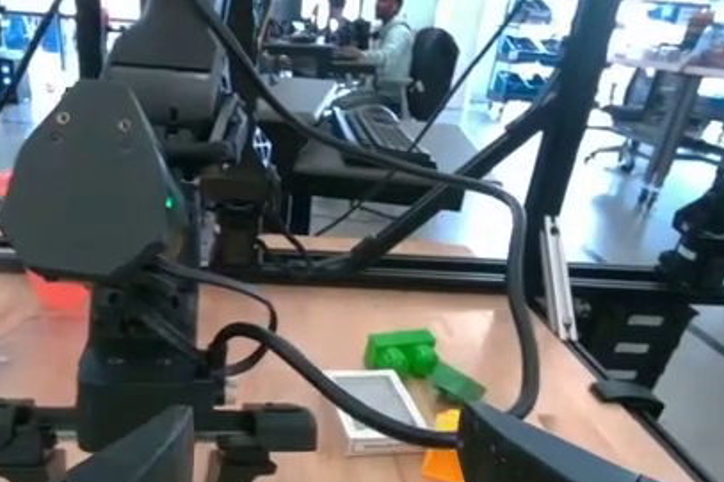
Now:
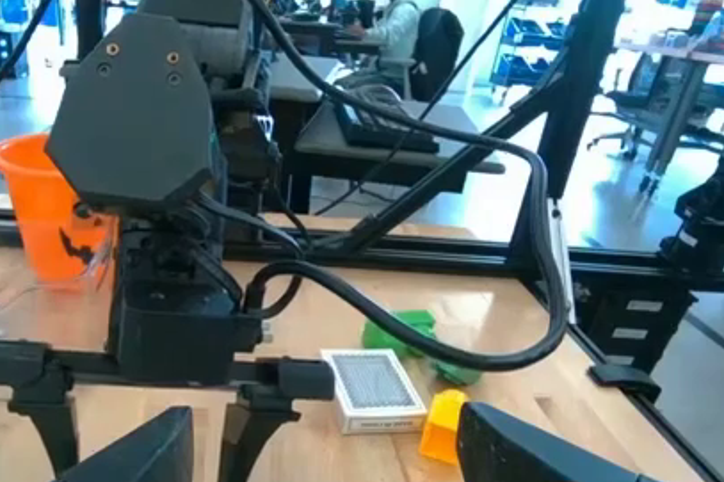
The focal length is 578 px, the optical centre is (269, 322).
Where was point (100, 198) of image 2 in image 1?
moved
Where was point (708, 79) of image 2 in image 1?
[703, 92]
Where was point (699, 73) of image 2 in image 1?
[694, 86]
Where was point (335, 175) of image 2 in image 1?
[335, 195]
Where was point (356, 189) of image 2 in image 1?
[357, 208]
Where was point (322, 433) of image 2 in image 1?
[325, 456]
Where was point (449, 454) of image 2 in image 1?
[452, 475]
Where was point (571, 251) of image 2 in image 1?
[571, 267]
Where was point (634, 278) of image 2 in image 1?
[634, 293]
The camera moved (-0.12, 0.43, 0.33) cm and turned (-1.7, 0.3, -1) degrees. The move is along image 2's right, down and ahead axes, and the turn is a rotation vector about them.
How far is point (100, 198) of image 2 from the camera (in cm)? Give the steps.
In image 1: it moved, so can't triangulate
Depth ≈ 20.5 cm
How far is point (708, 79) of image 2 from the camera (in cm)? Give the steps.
In image 1: (703, 92)
Lens distortion: small
Without the rotation = (703, 92) rotated by (1.7, -0.3, 1) degrees = (708, 81)
Parallax in y = 81 − 79 = 2 px, too small to triangulate
Depth ≈ 371.6 cm
